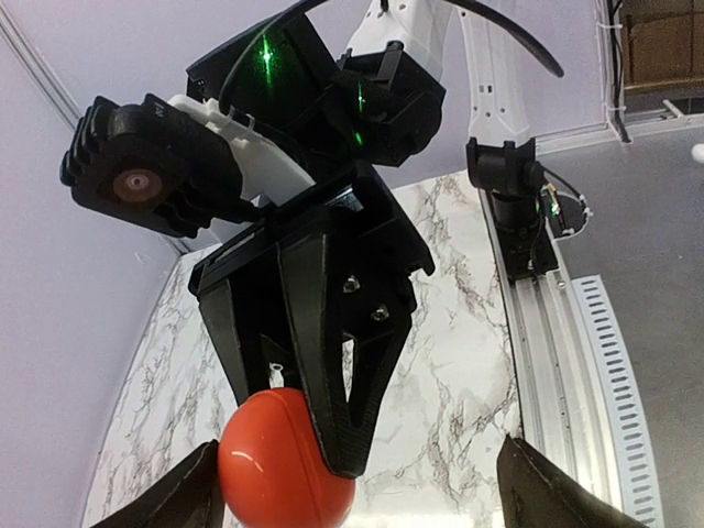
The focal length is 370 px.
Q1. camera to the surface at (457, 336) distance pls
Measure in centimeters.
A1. I'd say 42.3 cm.

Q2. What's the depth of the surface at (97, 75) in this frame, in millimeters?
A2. Approximately 556 mm.

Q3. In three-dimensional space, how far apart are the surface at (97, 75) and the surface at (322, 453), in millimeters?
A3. approx 831 mm

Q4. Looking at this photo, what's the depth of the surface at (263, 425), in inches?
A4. I'd estimate 3.6 in.

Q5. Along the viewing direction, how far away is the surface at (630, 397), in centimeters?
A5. Looks like 29.1 cm.

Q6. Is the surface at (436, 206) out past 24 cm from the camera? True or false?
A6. True

